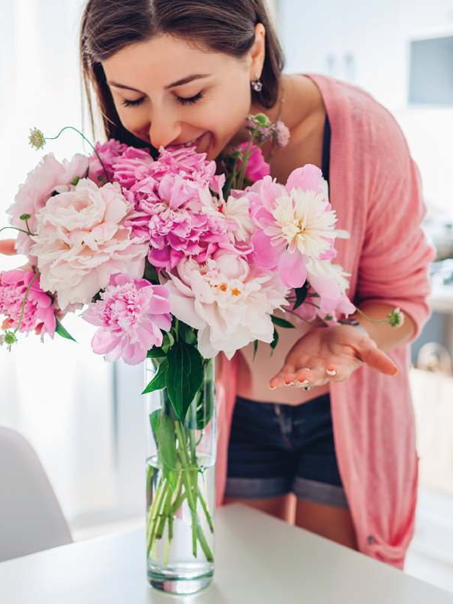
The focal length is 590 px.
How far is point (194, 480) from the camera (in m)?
0.69
